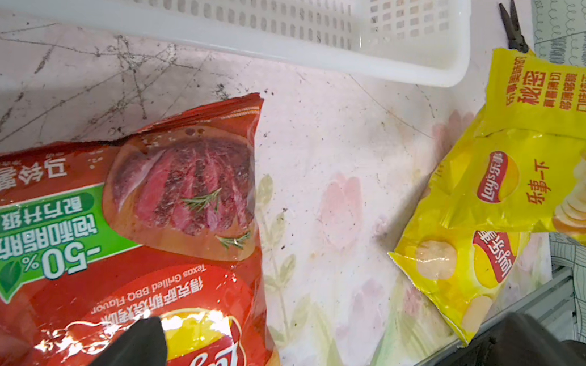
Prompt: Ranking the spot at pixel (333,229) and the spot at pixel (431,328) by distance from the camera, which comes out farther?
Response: spot at pixel (431,328)

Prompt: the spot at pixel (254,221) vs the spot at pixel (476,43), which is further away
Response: spot at pixel (476,43)

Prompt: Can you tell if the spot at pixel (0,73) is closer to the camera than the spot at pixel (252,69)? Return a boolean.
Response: True

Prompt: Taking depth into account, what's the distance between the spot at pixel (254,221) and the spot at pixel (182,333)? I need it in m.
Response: 0.066

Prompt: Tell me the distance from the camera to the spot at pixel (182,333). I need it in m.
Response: 0.218

